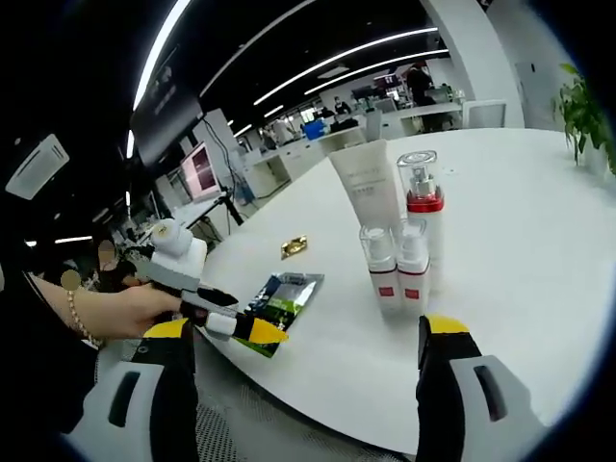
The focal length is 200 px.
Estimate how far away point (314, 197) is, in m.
0.69
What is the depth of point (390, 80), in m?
3.62
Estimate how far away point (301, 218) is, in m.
0.58
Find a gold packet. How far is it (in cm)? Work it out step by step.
Location: (298, 244)
Endpoints: (281, 251), (306, 240)
Apparent size = sqrt((306 - 281)^2 + (251 - 240)^2) = 27 px
True size: about 6.2 cm
Depth = focal length * true size / apparent size = 200 * 6.2 / 27 = 45.9 cm
